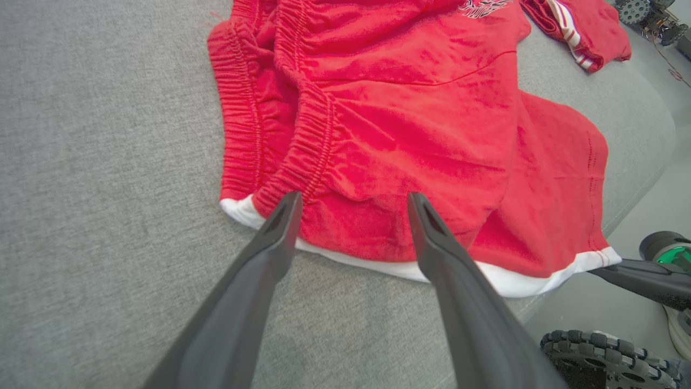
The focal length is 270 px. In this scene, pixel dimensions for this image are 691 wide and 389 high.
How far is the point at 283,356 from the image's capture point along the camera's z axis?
0.360 ft

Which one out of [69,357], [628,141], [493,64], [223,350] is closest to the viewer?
[223,350]

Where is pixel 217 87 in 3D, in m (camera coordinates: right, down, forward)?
(-0.068, -0.053, 0.138)

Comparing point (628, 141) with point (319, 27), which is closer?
point (319, 27)

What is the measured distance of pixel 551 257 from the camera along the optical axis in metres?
0.16

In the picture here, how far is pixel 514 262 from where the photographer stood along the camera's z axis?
0.494 feet

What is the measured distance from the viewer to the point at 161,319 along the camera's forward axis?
9.8 cm

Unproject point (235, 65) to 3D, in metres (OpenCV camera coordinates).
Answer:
(-0.056, -0.062, 0.132)

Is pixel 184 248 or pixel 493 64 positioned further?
pixel 493 64

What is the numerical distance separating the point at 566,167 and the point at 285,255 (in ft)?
0.75

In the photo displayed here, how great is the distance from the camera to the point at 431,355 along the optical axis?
0.14 m

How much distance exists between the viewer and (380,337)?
0.417ft

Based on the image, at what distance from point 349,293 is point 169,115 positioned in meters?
0.12

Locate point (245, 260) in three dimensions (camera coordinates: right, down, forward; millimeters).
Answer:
(-27, 20, 72)

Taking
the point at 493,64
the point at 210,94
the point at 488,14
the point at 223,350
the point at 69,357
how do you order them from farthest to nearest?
the point at 488,14 → the point at 493,64 → the point at 210,94 → the point at 69,357 → the point at 223,350

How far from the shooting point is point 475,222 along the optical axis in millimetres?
131

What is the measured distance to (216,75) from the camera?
13.1 cm

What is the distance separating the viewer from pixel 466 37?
0.20 m

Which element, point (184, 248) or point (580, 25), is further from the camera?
point (580, 25)

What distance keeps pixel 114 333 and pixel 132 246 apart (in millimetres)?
32

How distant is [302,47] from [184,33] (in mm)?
68

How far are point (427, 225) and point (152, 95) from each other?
140 mm

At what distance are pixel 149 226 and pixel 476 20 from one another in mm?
268
